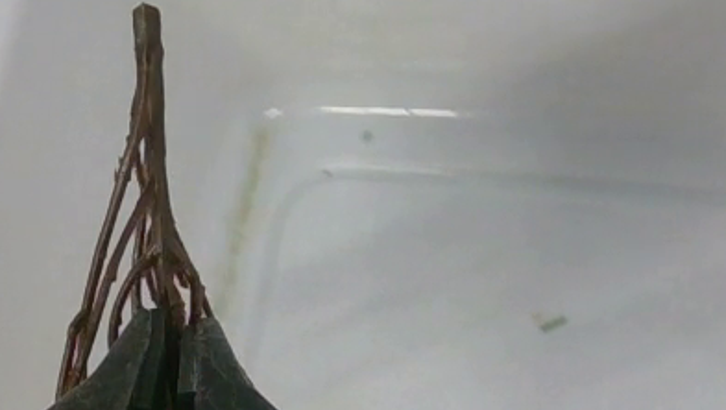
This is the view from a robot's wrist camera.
Q: I want to know how far the surface at (359, 270) is from the camera.
[A] 13.1 in [B] 24.8 in
A: [A]
Q: Compute the depth of the surface at (547, 141) in camera coordinates.
[A] 35.0 in [B] 13.1 in [C] 21.4 in
A: [B]
Q: Work out how far the surface at (335, 231) is from the camera's viewpoint.
[A] 13.4 in [B] 8.9 in
A: [A]
Q: So how far away from us is the surface at (433, 342) in this picture?
[A] 7.7 in [B] 12.5 in [C] 2.9 in [D] 4.7 in
A: [B]
Q: The surface at (475, 28) is how far from the camera?
[A] 11.3 in [B] 49.8 in [C] 23.7 in [D] 104.5 in
A: [A]
Q: Let me know whether the surface at (239, 349) is farther from the camera than 6.2 in.
[A] No [B] Yes
A: [B]
